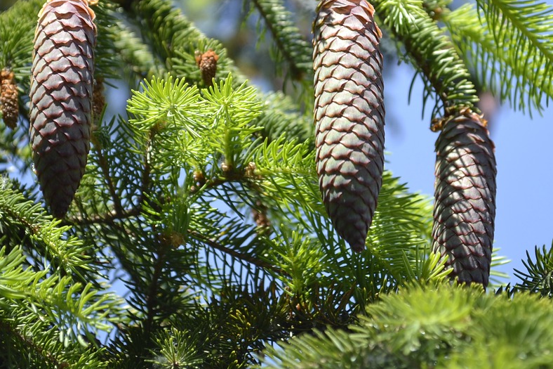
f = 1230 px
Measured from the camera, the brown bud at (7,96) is 61.9 cm away.
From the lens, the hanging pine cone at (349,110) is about 54.0 cm away.
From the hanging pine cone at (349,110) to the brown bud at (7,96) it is 18.7 cm.
